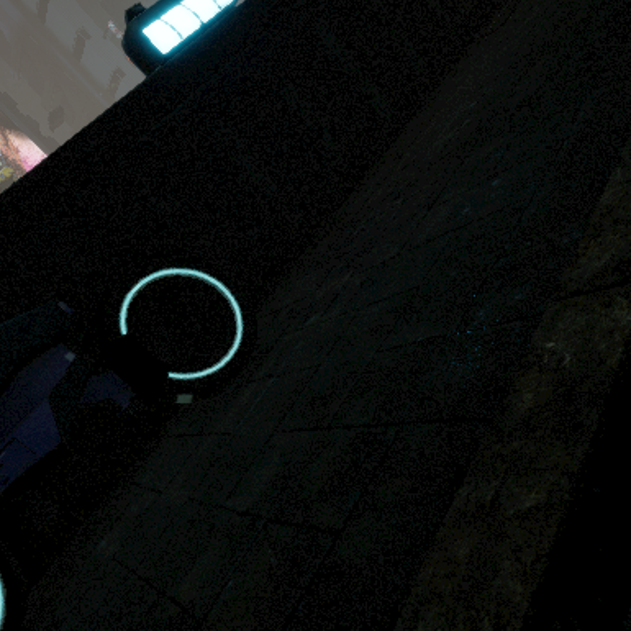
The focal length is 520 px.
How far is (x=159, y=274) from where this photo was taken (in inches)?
140

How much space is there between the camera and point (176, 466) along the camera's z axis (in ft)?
9.76

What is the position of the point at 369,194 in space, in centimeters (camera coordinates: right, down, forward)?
(45, -104, 488)

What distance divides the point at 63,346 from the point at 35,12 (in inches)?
3402

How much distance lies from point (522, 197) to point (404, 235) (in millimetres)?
884

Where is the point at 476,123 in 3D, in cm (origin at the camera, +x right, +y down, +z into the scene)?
(111, -132, 401)

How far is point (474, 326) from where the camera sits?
1862mm

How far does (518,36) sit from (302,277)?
3122mm

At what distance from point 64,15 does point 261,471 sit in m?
83.6

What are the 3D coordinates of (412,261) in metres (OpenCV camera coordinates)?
(0.48, -0.26, 2.79)

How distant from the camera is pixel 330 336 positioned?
110 inches

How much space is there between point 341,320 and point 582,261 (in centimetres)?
137

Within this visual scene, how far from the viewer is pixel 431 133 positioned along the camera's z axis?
489cm

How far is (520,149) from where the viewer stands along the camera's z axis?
9.57ft

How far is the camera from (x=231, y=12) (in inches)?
208

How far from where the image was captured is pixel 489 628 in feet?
3.09

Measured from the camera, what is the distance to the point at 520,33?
5.40 metres
